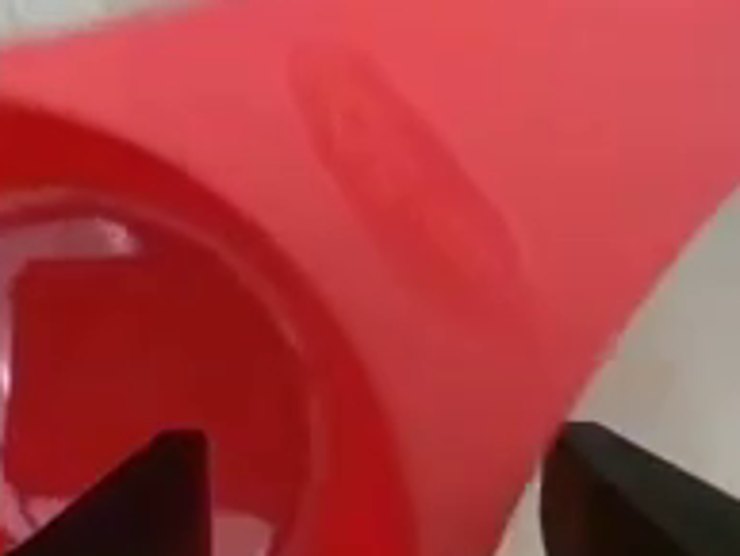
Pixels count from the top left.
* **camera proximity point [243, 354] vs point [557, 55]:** point [557, 55]
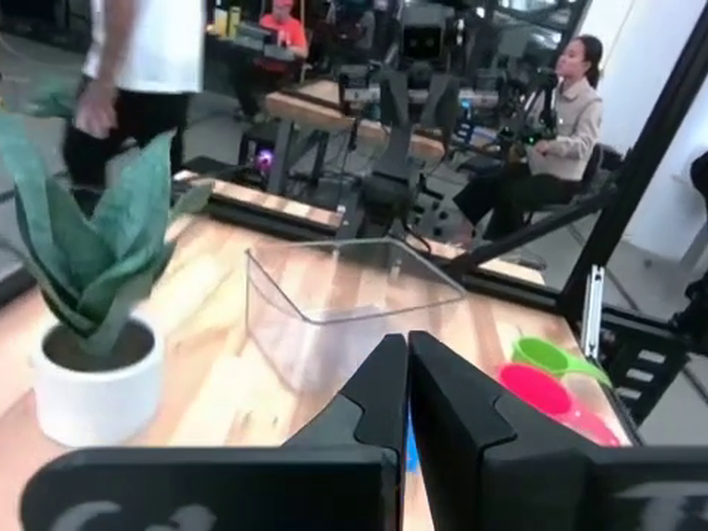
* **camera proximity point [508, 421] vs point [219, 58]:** point [508, 421]
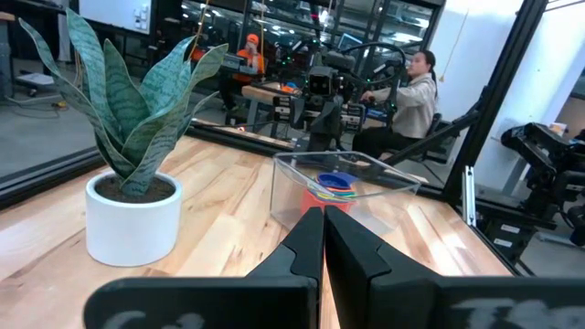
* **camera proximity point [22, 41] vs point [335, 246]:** point [335, 246]
